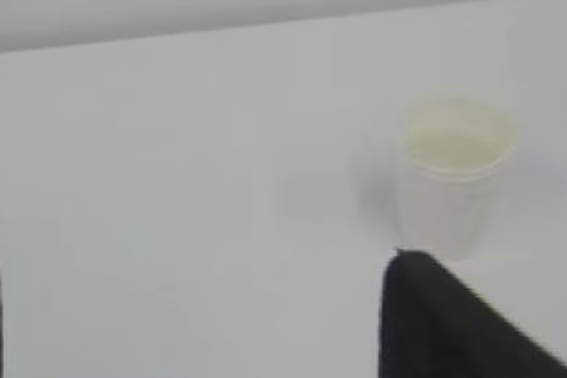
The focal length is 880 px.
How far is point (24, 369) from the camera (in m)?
0.511
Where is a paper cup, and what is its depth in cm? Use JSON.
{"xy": [458, 142], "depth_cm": 53.0}
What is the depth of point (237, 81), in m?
0.701
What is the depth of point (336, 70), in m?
0.700
